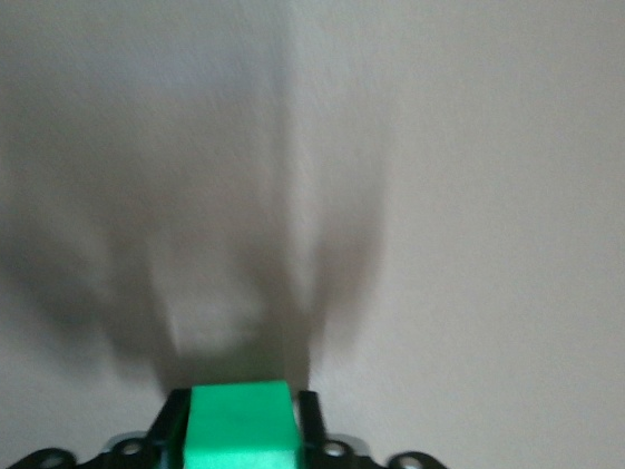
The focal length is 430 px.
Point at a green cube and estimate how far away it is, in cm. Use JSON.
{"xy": [242, 446], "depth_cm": 12.1}
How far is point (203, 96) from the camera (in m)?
0.13
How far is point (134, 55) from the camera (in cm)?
12.3
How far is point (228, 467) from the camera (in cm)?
12.0
